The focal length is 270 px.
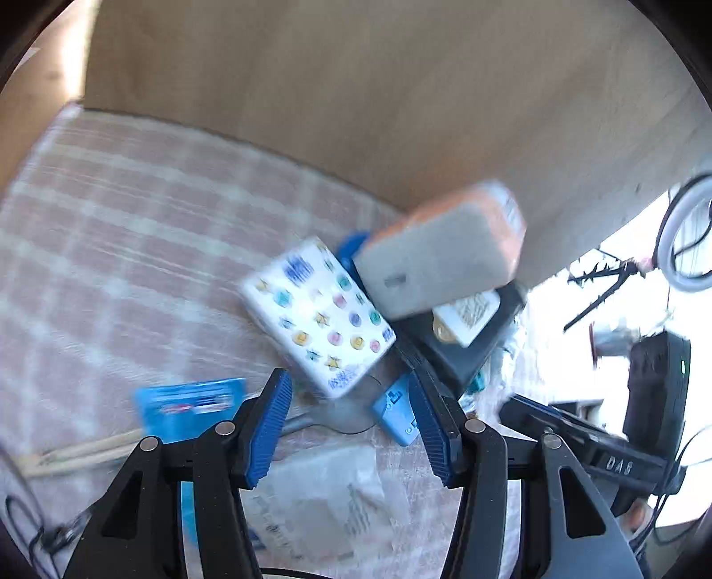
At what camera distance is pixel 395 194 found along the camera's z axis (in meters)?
0.206

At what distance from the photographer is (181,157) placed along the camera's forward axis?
0.131m

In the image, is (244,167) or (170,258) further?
(244,167)

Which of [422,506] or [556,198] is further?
[556,198]

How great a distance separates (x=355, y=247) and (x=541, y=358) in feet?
0.927

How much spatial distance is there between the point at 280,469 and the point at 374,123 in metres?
0.225

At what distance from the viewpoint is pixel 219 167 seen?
14.3 cm

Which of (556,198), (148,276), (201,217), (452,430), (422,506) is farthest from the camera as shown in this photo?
(556,198)

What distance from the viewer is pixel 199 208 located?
0.132 m

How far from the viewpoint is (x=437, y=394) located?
0.302 ft

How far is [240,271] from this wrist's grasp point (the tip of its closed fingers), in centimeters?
8.0

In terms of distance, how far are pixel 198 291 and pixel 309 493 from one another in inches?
4.73

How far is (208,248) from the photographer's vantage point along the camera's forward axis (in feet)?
0.428

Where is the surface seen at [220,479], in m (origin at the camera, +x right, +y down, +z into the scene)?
(-0.033, 0.044, 0.052)

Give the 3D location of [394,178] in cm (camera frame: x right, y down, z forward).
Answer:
(3.2, -9.9, 19.8)

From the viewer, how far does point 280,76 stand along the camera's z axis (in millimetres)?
136

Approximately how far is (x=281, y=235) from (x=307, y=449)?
0.122 m

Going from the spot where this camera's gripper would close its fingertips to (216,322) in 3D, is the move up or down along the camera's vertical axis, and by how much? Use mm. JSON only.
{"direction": "up", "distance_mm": 25}

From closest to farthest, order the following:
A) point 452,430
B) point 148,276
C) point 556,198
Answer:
point 452,430 → point 148,276 → point 556,198

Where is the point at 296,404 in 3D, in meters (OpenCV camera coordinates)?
(-0.030, 0.052, 0.133)

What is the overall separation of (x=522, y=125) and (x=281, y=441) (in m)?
0.277

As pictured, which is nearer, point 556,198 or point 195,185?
point 195,185

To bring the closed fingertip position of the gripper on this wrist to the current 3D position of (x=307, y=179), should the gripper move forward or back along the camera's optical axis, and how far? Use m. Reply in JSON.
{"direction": "forward", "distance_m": 0.043}

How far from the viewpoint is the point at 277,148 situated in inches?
6.54

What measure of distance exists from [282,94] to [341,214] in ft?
0.334

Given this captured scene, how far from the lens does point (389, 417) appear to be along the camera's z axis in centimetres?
14.7

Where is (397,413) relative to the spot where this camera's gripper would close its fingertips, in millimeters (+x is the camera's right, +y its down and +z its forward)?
(26, 30, 20)
